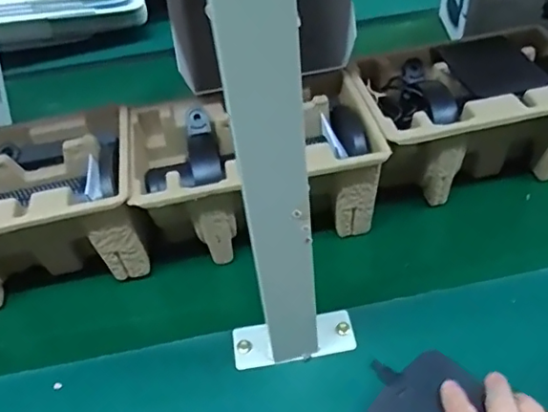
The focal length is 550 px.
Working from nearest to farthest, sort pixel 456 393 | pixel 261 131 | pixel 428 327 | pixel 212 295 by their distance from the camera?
1. pixel 261 131
2. pixel 456 393
3. pixel 428 327
4. pixel 212 295

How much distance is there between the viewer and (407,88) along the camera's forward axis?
557 mm

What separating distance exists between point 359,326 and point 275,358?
79 millimetres

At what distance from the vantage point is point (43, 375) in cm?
45.2

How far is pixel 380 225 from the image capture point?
0.557 meters

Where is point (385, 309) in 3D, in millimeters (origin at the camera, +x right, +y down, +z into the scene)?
(97, 90, 473)

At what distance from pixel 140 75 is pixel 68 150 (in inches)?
15.14

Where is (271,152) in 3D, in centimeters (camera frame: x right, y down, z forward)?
(-0.1, -2.8, 29.5)

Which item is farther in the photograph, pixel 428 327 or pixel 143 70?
pixel 143 70

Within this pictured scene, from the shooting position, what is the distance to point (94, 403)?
17.07 inches

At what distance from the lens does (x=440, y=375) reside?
39.8 centimetres

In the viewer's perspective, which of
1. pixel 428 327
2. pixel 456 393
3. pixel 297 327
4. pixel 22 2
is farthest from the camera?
pixel 22 2

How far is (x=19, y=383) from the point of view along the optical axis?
449 mm

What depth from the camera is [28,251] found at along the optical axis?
522 millimetres

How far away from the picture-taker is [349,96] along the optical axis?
1.778ft

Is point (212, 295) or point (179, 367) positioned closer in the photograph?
point (179, 367)

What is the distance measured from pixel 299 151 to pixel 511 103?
0.288m

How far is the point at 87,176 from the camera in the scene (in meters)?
0.487

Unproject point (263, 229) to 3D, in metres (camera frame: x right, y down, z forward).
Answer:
(-0.007, 0.015, 0.336)

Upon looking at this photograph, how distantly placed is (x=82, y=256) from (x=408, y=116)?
1.105ft

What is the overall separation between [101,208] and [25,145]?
0.146 metres

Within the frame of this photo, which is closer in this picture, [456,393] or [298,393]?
[456,393]

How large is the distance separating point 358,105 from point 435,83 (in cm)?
8.3
